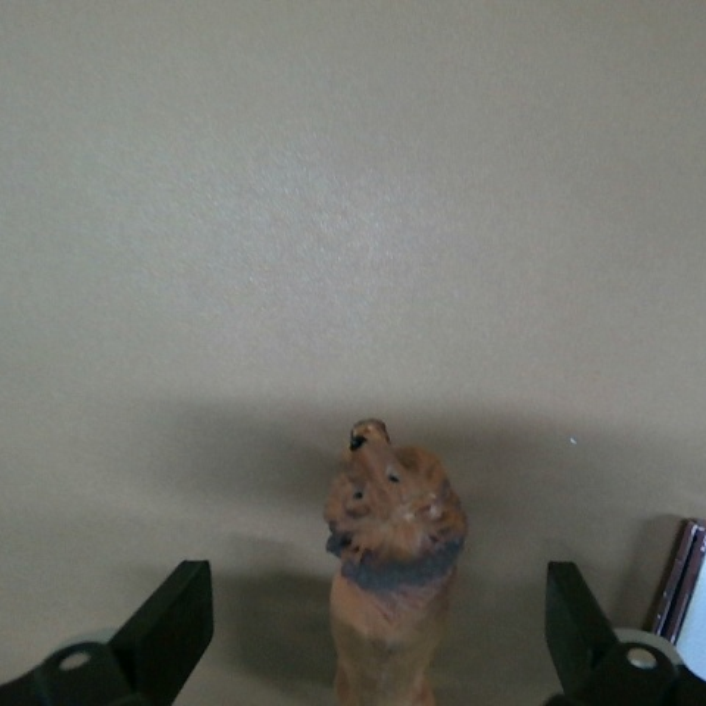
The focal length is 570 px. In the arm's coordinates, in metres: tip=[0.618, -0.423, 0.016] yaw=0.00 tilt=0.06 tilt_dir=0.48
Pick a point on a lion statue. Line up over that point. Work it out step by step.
Lion statue: pixel (390, 589)
Spot straight below the gripper: (380, 574)
Offset right in the image ~ 0.003 m
Offset up in the image ~ 0.009 m (measured in the arm's xy plane; from this camera angle, the point appears below the landing spot)
Image right, in the arm's axes = (cos(yaw), sin(yaw)) = (cos(0.00), sin(0.00)) = (1.000, 0.000)
Image up, in the arm's axes = (-sin(yaw), cos(yaw)) = (0.000, 1.000)
Move = offset right * image right + offset up * image up = 0.003 * (1.000, 0.000) + 0.009 * (0.000, 1.000) = (0.003, 0.009) m
New position = tip + move = (0.618, -0.423) + (0.003, 0.009) = (0.621, -0.414) m
Length of the move = sqrt(0.003**2 + 0.009**2) = 0.009 m
Lined up before the move (within 0.02 m)? 0.009 < 0.02, so yes
